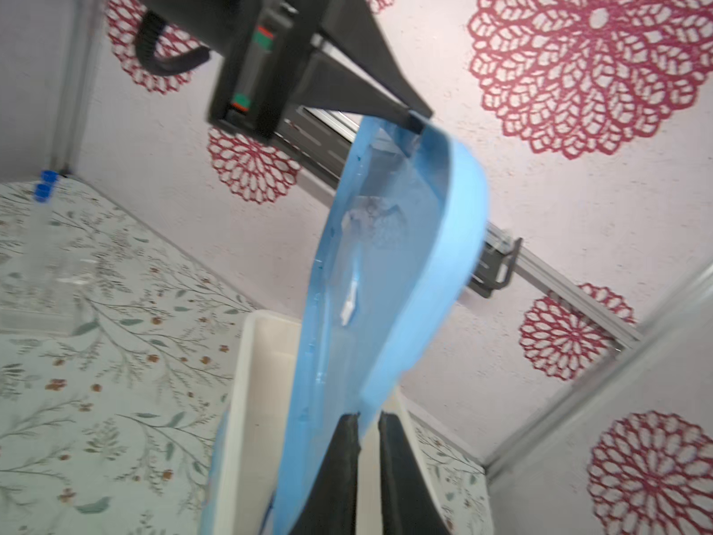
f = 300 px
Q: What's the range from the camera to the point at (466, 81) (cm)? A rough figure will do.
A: Looks like 50 cm.
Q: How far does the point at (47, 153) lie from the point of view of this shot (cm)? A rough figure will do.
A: Maybe 69 cm.
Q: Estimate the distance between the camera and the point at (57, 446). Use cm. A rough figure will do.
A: Looks like 35 cm.
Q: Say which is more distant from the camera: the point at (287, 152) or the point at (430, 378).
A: Probably the point at (430, 378).
